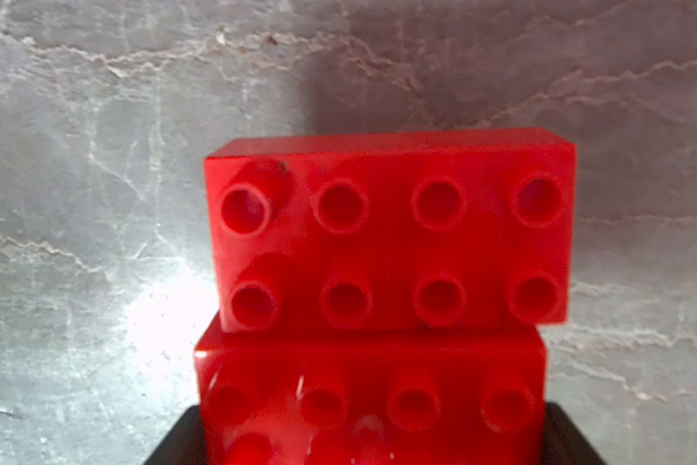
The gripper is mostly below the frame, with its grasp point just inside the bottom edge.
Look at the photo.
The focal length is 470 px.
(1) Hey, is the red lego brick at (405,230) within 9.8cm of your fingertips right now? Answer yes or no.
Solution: yes
